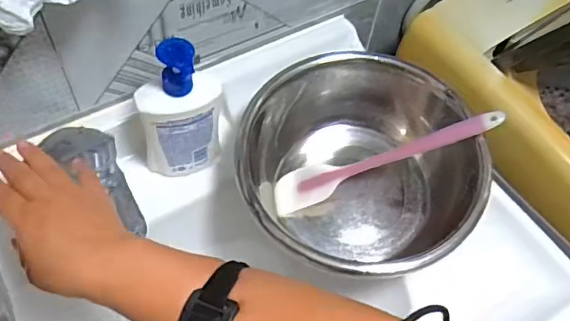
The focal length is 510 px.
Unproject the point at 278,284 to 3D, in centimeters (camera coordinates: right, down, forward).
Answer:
(-0.4, 8.1, 33.4)

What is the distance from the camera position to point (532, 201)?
66.7 cm

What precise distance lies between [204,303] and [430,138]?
348 mm

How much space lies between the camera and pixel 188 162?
61.7cm

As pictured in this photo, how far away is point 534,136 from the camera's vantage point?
636 mm

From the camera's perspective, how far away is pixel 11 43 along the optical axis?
18.91 inches

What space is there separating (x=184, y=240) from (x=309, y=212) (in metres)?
0.155

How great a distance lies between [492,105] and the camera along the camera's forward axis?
66.0 cm

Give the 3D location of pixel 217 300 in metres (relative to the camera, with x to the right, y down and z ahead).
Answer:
(-0.043, 0.090, 0.329)

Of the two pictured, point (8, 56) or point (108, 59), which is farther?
point (108, 59)

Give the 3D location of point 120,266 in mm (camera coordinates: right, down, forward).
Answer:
(-117, 76, 366)

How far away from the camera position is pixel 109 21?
1.734ft

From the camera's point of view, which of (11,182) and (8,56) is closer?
(11,182)

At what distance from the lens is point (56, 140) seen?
487 millimetres

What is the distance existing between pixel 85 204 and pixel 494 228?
0.446 metres

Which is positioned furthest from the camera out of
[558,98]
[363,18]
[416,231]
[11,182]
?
[558,98]

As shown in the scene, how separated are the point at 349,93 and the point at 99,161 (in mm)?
272

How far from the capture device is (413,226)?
0.621m

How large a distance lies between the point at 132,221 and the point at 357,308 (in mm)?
263

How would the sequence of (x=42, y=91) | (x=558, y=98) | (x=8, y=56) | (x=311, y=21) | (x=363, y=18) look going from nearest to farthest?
(x=8, y=56), (x=42, y=91), (x=311, y=21), (x=363, y=18), (x=558, y=98)

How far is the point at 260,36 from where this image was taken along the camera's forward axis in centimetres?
67.5

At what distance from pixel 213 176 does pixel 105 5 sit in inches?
9.34

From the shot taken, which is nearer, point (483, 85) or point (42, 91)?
point (42, 91)
